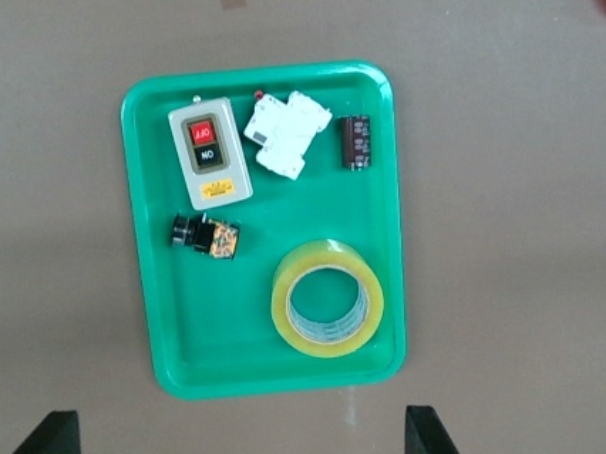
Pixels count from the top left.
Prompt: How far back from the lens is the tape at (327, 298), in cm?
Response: Looks like 59.8 cm.

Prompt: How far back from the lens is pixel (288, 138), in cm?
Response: Looks like 52.9 cm.

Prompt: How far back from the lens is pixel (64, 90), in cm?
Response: Looks like 53.8 cm.

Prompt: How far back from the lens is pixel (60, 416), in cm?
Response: Looks like 14.3 cm.

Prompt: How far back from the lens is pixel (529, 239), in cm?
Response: Looks like 60.2 cm.

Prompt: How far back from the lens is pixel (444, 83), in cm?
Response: Looks like 56.4 cm.

